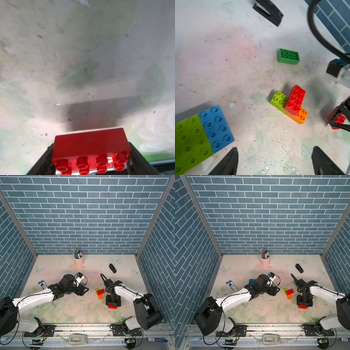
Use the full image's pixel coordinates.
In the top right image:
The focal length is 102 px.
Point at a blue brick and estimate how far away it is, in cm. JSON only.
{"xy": [216, 128], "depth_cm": 16.2}
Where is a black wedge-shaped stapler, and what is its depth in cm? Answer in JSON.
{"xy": [267, 9], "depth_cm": 31.9}
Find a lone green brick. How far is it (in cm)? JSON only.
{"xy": [288, 56], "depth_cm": 29.9}
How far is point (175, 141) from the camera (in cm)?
14.0
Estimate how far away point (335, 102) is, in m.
0.340
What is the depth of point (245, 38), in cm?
28.8
